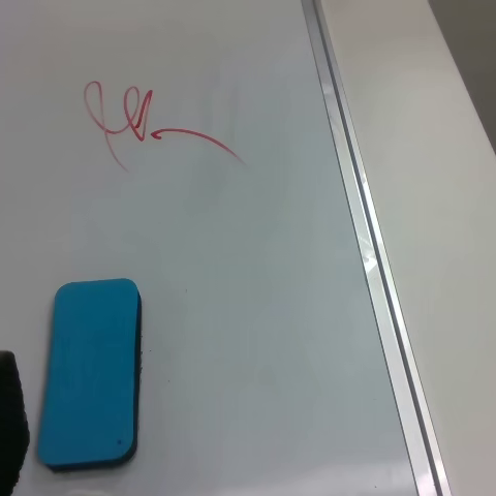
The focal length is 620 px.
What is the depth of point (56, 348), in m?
0.40
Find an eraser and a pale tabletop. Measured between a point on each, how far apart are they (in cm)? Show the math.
Eraser: at (90, 373), depth ≈ 38.8 cm
Pale tabletop: at (456, 207), depth ≈ 48.4 cm
Difference across the image ≈ 27.8 cm
Depth difference = 48.4 - 38.8 = 9.6 cm
Straight-line distance = √(difference across the image² + depth difference²) = √(27.8² + 9.6²) = 29.4 cm
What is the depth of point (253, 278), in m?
0.44
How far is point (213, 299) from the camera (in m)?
0.43
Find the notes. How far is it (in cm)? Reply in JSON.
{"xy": [141, 124], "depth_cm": 53.0}
